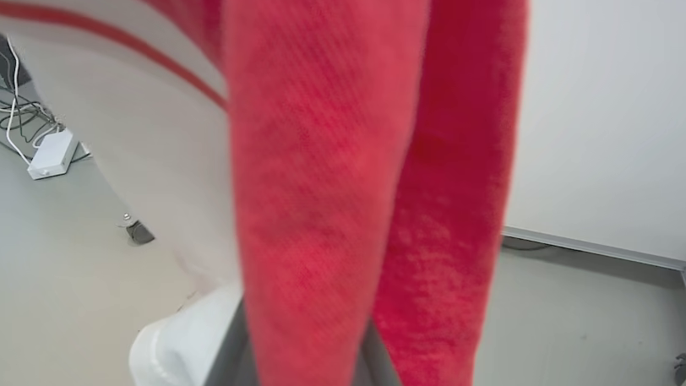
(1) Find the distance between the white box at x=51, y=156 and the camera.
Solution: 1.040 m
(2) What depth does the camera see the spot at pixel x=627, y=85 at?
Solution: 0.523 m
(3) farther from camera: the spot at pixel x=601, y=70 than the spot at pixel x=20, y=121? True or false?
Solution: false
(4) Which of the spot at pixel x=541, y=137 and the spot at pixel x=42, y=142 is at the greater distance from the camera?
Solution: the spot at pixel x=42, y=142
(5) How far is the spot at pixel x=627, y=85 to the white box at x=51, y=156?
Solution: 1.239 m
